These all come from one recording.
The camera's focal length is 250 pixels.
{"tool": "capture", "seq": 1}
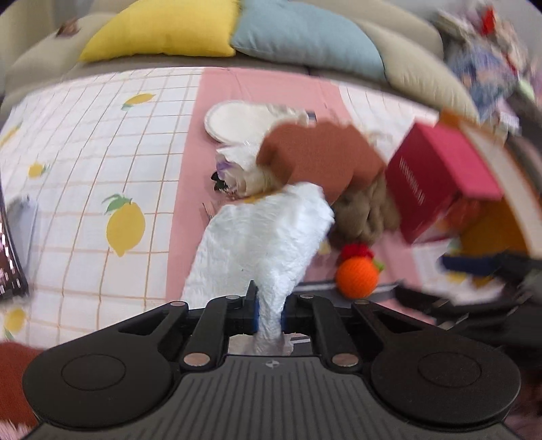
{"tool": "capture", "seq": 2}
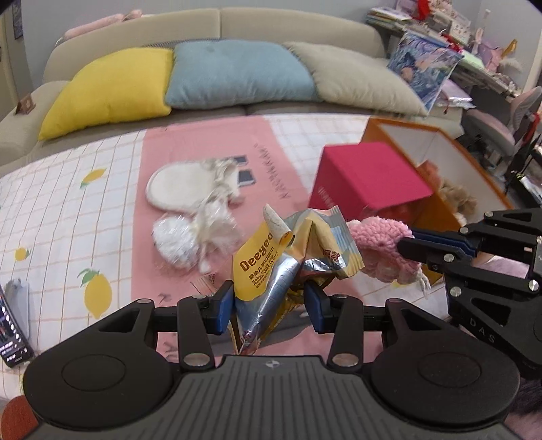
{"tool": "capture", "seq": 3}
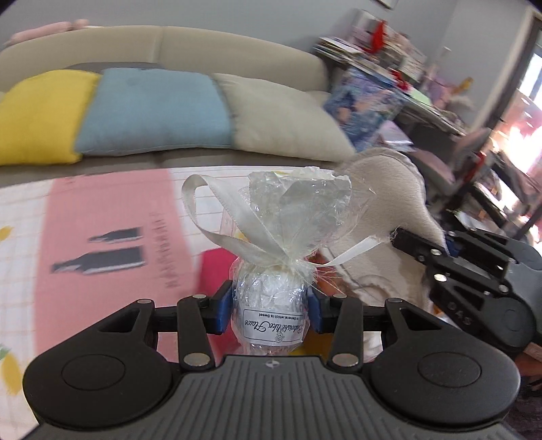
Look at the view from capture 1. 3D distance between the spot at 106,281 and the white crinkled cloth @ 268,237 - 18cm.
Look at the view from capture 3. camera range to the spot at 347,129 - 91cm.
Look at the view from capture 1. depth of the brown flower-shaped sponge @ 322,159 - 21cm.
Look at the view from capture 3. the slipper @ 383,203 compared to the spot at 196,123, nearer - The slipper @ 383,203.
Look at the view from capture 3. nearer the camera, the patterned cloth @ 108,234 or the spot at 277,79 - The patterned cloth @ 108,234.
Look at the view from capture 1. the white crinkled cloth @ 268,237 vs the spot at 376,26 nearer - The white crinkled cloth @ 268,237.
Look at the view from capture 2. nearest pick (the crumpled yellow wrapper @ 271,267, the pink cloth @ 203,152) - The crumpled yellow wrapper.
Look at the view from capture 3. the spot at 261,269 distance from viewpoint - 12cm.
